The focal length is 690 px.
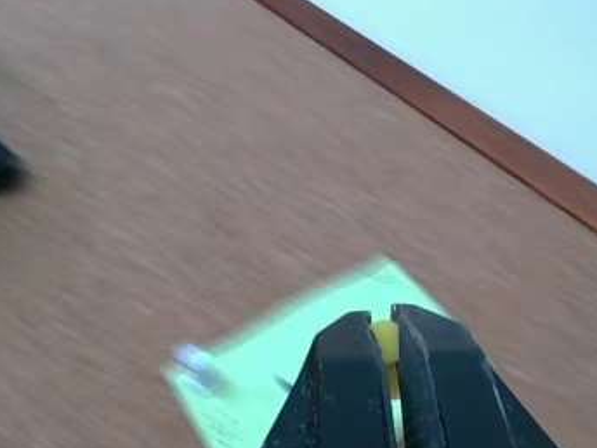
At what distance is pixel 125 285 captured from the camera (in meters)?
0.21

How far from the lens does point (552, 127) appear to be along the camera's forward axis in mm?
267

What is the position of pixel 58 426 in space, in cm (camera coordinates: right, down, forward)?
(-6.3, 5.3, 17.7)

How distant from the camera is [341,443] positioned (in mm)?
66

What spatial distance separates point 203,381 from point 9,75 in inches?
6.91

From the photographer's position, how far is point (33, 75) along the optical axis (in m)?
0.29

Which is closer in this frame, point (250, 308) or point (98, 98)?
point (250, 308)

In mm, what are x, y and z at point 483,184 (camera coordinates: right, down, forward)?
(65, -14, 240)

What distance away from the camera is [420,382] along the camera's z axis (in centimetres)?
7.7

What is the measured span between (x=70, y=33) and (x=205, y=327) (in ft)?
0.59

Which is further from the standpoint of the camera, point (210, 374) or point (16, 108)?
point (16, 108)

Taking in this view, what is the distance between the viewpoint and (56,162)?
251 millimetres

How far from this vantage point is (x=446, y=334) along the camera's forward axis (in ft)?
0.27

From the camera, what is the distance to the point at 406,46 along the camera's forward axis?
30.8 cm

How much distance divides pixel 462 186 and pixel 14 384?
0.16 meters

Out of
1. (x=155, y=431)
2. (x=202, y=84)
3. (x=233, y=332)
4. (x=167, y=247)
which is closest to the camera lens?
(x=155, y=431)

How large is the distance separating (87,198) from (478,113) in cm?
14.9

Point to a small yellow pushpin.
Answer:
(382,341)
